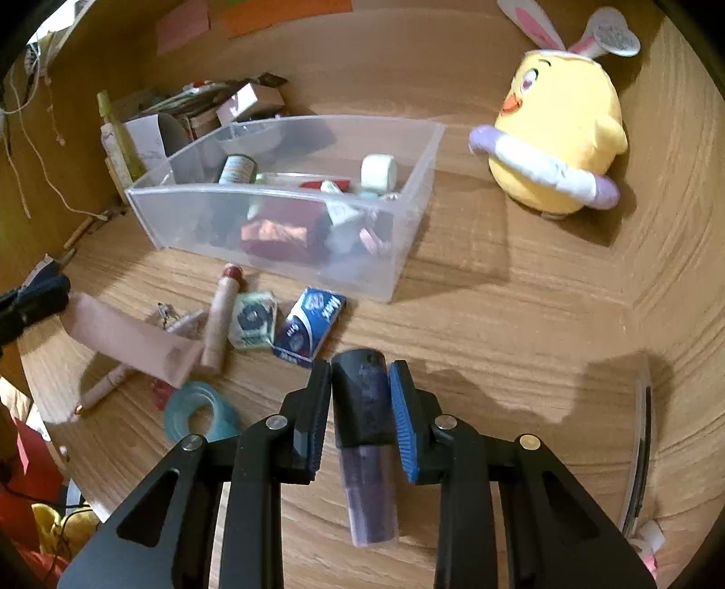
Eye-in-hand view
| the surface at 460,389 depth value | 5 in |
| the surface at 369,370 vs the table seen at 499,340 closest | The surface at 369,370 |
| straight-line distance the dark purple tube seen at 365,435 to the table seen at 499,340 | 4 in |
